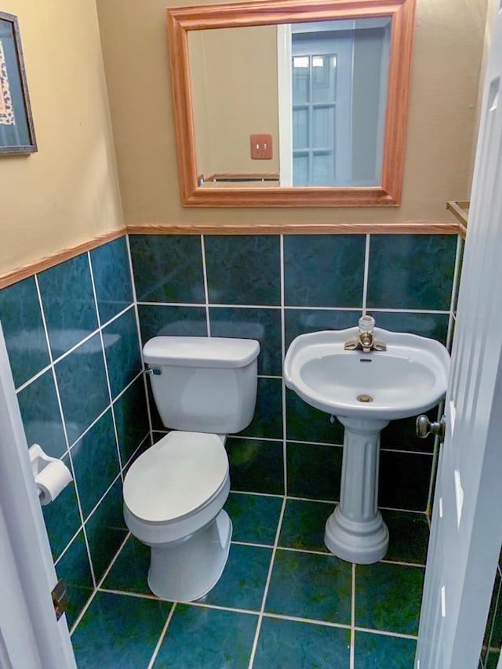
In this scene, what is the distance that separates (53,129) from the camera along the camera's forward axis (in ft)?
4.80

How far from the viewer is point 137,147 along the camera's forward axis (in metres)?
1.80

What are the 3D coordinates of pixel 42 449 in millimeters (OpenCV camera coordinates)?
(-599, 332, 1446)

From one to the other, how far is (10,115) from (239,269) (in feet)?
2.92

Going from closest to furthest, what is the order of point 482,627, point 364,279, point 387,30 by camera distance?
point 482,627 → point 387,30 → point 364,279

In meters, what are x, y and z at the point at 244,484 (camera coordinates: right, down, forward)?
(-0.03, 0.67, 2.24)

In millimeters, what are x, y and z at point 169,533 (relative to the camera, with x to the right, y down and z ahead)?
(-253, 621, 1565)

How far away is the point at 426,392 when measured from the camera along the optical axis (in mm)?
1555

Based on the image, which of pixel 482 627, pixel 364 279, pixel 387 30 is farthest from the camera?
pixel 364 279

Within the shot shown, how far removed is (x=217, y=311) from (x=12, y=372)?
84 centimetres

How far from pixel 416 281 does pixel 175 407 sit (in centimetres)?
102

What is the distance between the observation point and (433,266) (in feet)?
5.70

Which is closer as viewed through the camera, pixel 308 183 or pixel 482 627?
pixel 482 627

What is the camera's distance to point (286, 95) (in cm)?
166

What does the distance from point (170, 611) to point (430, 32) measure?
2.04 m

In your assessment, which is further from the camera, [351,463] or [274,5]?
[351,463]

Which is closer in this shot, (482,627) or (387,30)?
(482,627)

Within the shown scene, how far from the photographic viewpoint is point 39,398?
1.43m

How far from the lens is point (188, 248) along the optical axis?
74.5 inches

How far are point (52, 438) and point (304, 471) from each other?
42.7 inches

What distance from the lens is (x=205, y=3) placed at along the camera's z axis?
5.23ft

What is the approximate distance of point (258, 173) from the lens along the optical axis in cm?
176

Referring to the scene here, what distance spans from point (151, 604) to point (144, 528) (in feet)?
1.26
